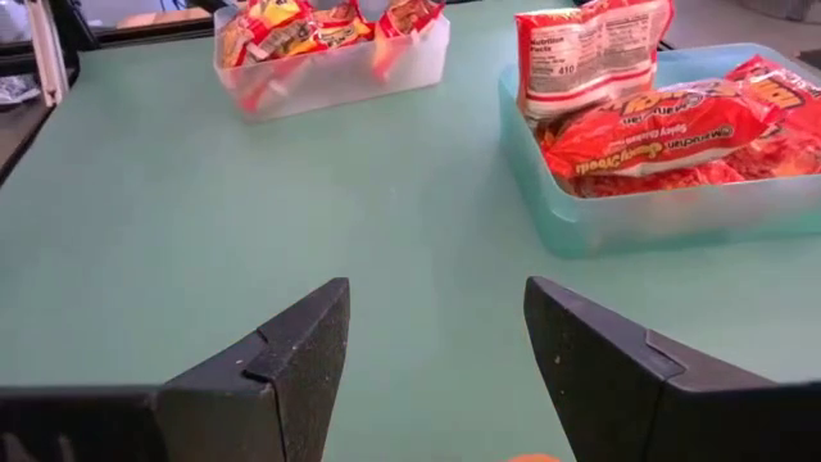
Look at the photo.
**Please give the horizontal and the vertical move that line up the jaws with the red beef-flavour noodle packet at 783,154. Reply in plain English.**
Go 10.1in to the right and 0.1in up.

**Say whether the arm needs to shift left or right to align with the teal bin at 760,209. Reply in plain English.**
Right, that's it.

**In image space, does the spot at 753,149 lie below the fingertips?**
No.

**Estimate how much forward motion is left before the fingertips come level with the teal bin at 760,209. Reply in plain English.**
Around 6.9in forward.

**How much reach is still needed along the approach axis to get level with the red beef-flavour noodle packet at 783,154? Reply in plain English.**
Roughly 7.9in ahead of the tips.

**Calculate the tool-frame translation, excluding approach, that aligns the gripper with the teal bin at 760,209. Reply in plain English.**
You'd move 9.1in to the right and 1.2in down.

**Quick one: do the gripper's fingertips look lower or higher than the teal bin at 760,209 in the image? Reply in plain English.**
The gripper's fingertips are lower in the image.

